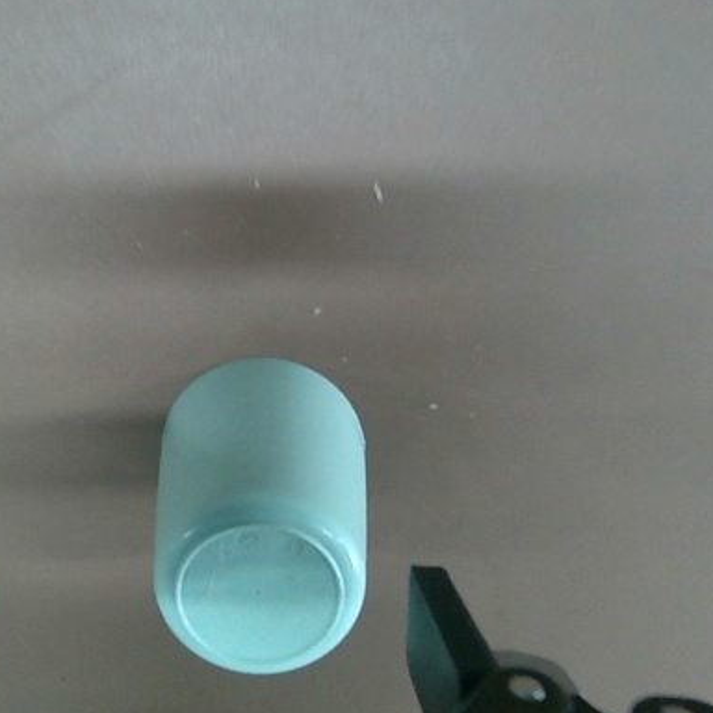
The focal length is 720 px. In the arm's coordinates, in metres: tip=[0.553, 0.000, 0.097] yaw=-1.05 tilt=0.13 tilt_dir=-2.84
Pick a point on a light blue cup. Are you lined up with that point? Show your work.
Light blue cup: pixel (260, 498)
Going straight down, the gripper lands at: (209, 543)
Gap right in the image ≈ 0.012 m
Gap up in the image ≈ 0.007 m
Image right, in the arm's axes = (cos(yaw), sin(yaw)) = (cos(-1.05), sin(-1.05)) = (0.498, -0.867)
Image up, in the arm's axes = (-sin(yaw), cos(yaw)) = (0.867, 0.498)
Move = gap right × image right + gap up × image up = 0.012 × (0.498, -0.867) + 0.007 × (0.867, 0.498) = (0.012, -0.007) m
New position = tip + move = (0.553, 0.000) + (0.012, -0.007) = (0.565, -0.007) m
Length of the move = √(0.012² + (-0.007)²) = 0.014 m
Lined up (within 0.02 m)? 0.014 < 0.02, so yes
